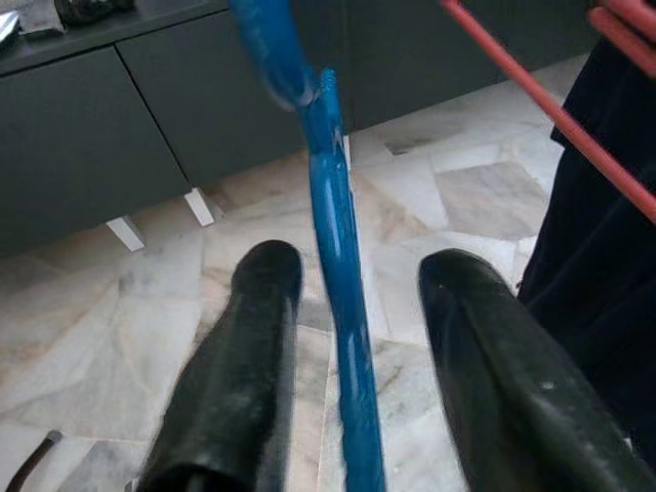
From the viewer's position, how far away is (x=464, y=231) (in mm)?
1025

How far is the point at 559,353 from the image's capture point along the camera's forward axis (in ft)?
0.207

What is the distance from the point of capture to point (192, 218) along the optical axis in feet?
3.709

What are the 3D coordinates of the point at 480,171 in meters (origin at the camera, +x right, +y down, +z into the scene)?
(0.403, -0.201, 1.138)

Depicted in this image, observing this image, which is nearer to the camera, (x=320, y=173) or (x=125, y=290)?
(x=320, y=173)

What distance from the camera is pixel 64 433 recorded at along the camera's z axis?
2.726ft

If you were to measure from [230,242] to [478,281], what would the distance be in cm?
103.0

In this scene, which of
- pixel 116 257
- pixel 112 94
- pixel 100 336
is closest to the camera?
pixel 112 94

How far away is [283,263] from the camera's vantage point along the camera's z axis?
104 mm

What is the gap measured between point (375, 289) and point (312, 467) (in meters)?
0.388

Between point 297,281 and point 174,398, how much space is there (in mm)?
48

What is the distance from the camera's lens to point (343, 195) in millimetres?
112

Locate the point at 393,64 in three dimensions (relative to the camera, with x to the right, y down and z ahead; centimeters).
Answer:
(12.4, -37.3, 85.6)

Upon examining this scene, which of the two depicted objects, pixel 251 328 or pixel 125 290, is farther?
pixel 125 290

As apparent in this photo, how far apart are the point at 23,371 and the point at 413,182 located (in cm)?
103.5

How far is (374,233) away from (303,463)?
1.778 ft

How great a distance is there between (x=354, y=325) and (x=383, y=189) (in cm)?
104.7

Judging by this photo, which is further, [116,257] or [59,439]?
[116,257]

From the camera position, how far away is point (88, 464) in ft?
2.595

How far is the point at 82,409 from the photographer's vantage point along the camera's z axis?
33.61 inches

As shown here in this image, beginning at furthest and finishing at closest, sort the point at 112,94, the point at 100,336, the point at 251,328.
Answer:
the point at 100,336
the point at 112,94
the point at 251,328

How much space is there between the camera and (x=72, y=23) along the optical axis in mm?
640

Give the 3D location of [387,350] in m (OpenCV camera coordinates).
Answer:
(0.115, 0.218, 0.867)
